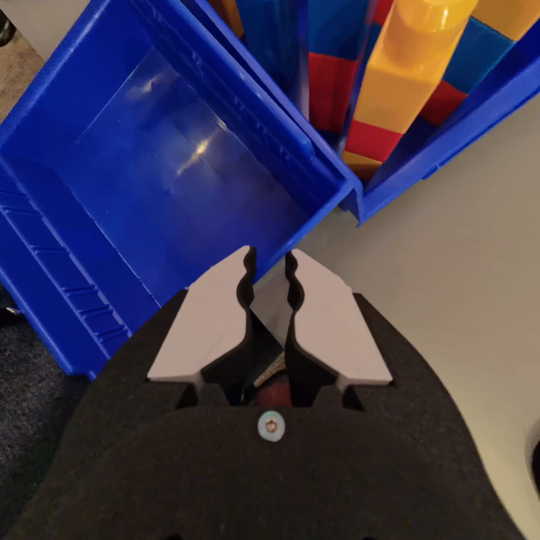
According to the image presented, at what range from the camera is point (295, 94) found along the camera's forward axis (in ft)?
0.670

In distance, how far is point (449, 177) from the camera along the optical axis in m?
0.198

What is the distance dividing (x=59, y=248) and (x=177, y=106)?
0.181 metres

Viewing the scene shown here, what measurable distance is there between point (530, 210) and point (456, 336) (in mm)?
119

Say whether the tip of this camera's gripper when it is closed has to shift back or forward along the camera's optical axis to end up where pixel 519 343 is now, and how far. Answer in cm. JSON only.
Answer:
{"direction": "forward", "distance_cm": 4.6}

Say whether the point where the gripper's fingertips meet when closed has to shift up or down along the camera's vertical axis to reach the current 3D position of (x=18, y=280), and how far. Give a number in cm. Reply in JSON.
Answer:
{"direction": "down", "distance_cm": 1.9}

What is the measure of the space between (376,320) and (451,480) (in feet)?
0.144

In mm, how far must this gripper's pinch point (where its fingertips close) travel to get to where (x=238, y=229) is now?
96

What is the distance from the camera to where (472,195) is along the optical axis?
19.4 centimetres

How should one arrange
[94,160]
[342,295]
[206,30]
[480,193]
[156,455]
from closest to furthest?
[156,455] → [342,295] → [206,30] → [480,193] → [94,160]

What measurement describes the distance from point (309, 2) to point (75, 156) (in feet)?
0.917

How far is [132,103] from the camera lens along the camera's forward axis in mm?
243

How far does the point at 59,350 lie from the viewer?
0.161 meters

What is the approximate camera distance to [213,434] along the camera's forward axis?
0.156 feet

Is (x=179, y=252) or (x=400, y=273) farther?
(x=179, y=252)

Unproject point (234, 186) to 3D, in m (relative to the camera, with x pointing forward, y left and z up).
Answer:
(0.226, 0.036, 0.083)

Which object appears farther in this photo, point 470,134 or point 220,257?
point 220,257

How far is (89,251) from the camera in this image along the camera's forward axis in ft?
0.757

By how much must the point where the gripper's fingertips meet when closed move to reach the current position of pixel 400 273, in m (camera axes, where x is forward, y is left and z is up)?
(0.063, -0.117, -0.014)

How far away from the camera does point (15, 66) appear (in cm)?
119.3

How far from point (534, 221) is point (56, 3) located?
55.6 cm

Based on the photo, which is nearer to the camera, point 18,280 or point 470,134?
point 470,134

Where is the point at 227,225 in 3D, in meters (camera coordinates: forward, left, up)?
(0.229, 0.043, 0.045)

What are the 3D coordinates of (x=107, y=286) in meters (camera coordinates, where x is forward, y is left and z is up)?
(0.219, 0.158, -0.016)

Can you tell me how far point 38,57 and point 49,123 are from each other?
1648 millimetres

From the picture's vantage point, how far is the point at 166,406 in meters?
0.056

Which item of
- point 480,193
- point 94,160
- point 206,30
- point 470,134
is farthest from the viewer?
point 94,160
